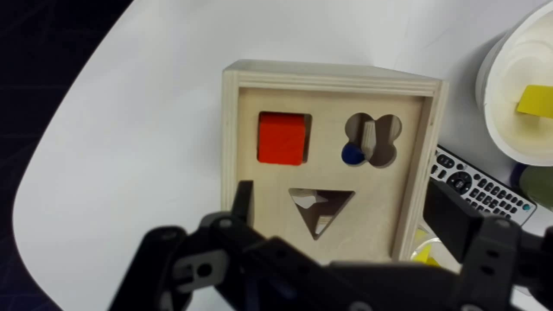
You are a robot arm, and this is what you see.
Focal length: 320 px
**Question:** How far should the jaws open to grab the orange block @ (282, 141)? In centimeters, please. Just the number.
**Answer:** 3.1

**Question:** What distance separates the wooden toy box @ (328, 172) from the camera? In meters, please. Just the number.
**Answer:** 0.221

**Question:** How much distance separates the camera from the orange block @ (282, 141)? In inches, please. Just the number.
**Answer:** 8.0

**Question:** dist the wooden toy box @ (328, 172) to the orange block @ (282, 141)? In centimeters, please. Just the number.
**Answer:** 4.3

